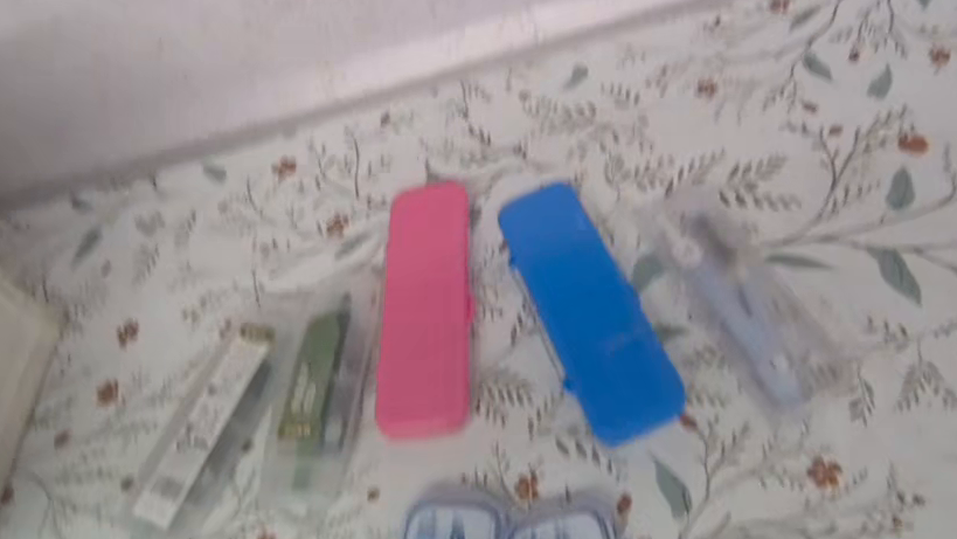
**If this picture were projected onto a translucent screen, which side would the blue case at (623,377) be on for someone watching from behind it: left or right? Answer in JSON.**
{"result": "left"}

**To put the blue case at (623,377) at the image centre by sliding the object itself, should it move left or right? Answer in JSON.**
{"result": "left"}

